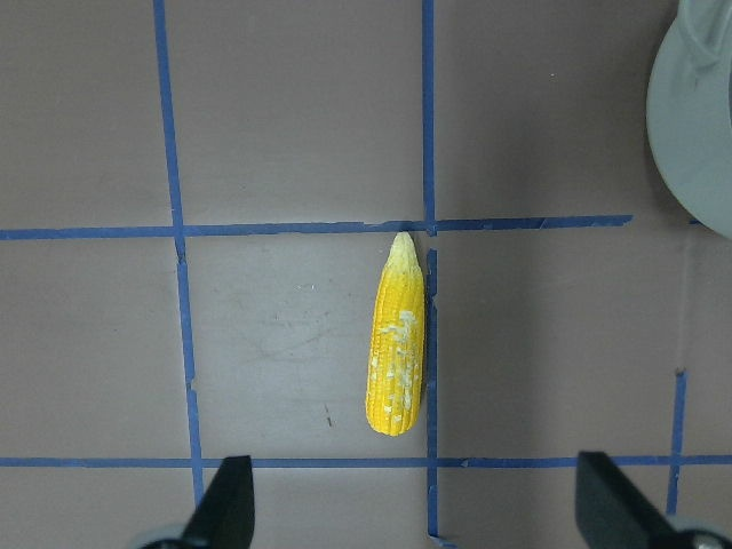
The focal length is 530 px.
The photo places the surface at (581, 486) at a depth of 14 centimeters.
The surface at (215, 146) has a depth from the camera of 50 centimeters.
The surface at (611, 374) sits 52 centimeters from the camera.
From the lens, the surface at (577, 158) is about 48 centimeters away.
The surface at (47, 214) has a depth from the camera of 51 centimeters.
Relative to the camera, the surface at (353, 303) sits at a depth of 52 centimeters.
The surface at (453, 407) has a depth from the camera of 53 centimeters.
